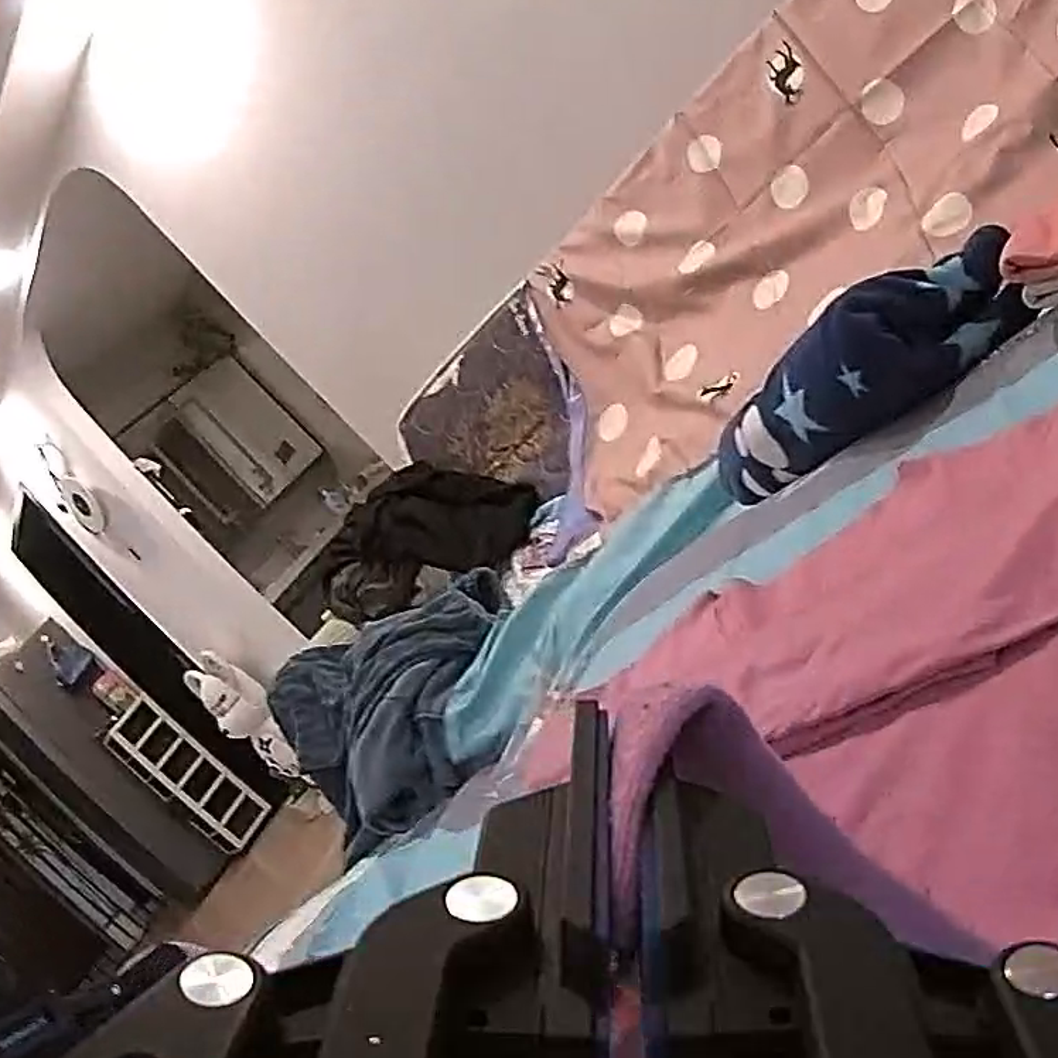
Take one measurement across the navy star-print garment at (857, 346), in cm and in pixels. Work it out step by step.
True size: about 9.3 cm
Opposite edges: (831, 304), (900, 414)
Size in pixels = sqrt((900 - 831)^2 + (414 - 304)^2) = 130 px
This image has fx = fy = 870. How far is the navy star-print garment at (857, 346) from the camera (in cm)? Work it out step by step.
Depth = focal length * true size / size in pixels = 870 * 9.3 / 130 = 62.2 cm
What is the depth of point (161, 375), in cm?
375.1
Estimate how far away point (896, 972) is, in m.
0.065
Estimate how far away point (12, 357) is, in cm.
282.1
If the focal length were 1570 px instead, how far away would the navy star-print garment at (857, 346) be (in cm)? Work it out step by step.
Depth = focal length * true size / size in pixels = 1570 * 9.3 / 130 = 112.3 cm
